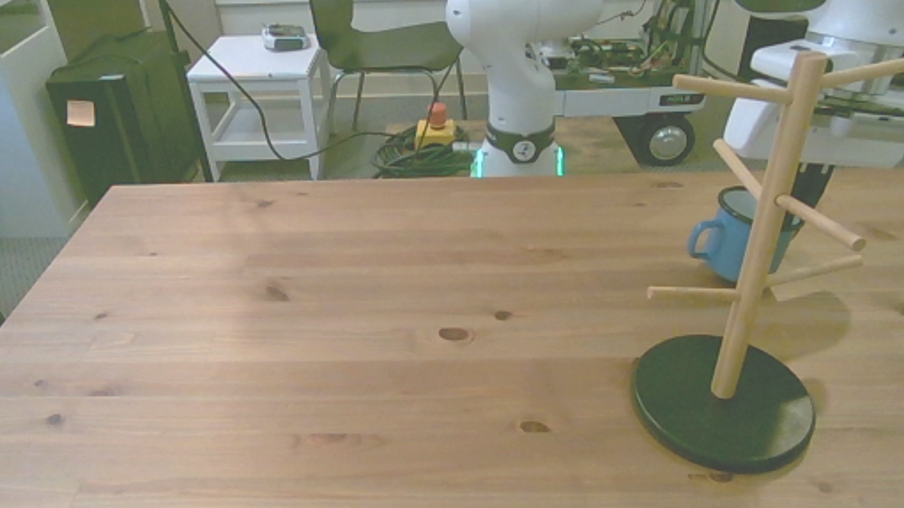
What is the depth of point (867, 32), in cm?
63.6
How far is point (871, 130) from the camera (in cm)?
70.2
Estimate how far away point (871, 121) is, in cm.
70.0
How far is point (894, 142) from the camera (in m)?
0.712
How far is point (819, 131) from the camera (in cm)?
69.1
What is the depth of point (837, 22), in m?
0.650
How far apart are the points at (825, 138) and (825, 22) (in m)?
0.114
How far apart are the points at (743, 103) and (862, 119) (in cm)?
12.7
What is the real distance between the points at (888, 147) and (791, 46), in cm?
15.6
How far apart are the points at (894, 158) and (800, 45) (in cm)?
16.5
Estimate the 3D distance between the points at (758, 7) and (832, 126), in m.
0.140
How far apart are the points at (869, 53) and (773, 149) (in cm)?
11.5
